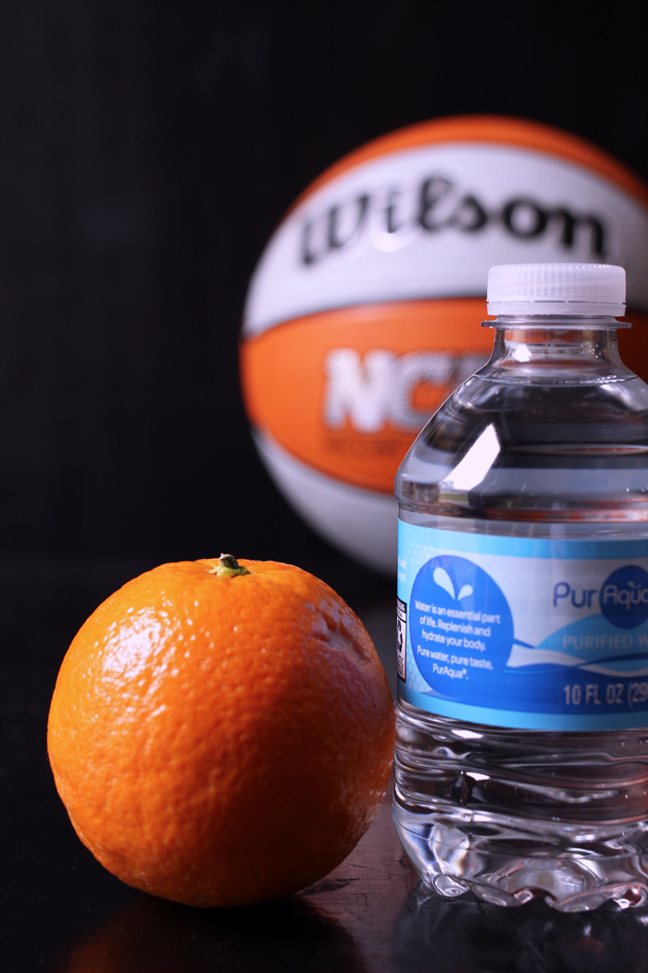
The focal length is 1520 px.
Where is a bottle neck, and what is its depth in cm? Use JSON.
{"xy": [554, 350], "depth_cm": 36.4}
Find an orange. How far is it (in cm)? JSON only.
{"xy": [222, 731], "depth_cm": 29.2}
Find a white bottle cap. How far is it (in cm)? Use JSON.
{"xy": [556, 289], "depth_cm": 32.3}
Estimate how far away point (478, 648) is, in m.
0.31
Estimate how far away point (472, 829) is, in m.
0.34
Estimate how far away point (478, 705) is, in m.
0.31
